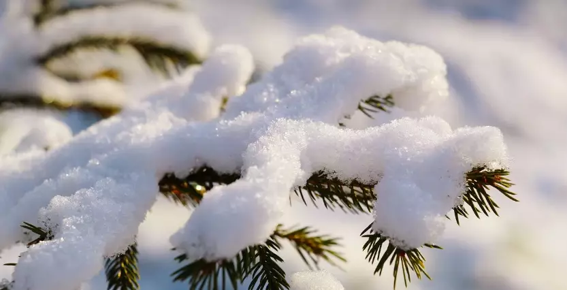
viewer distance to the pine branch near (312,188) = 227 millimetres
